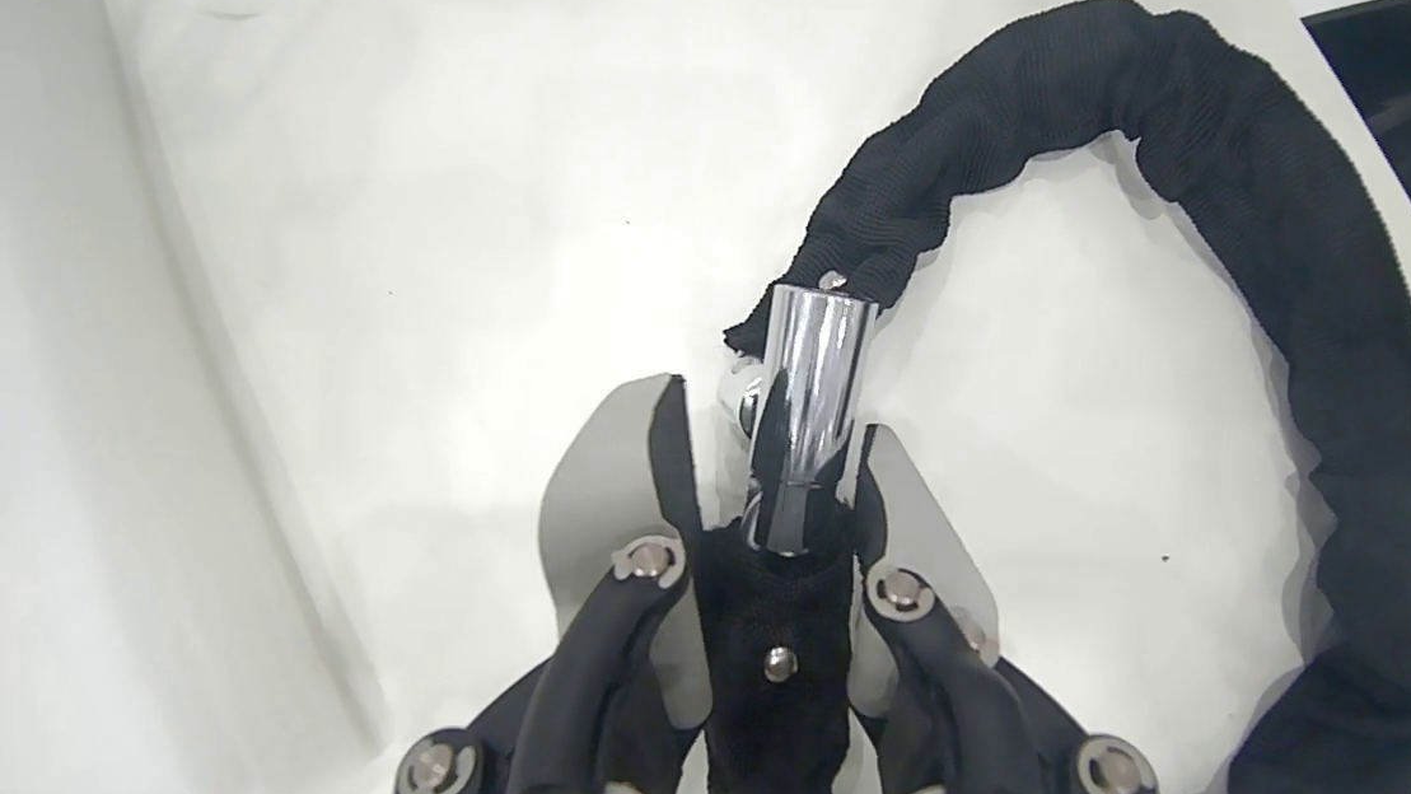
Measured across, the chrome cylinder @ 817,344 comes to 1.8 centimetres.
Physically, the chrome cylinder @ 817,344 is about 4.9 centimetres in length.
The chrome cylinder @ 817,344 sits 11.2 centimetres from the camera.
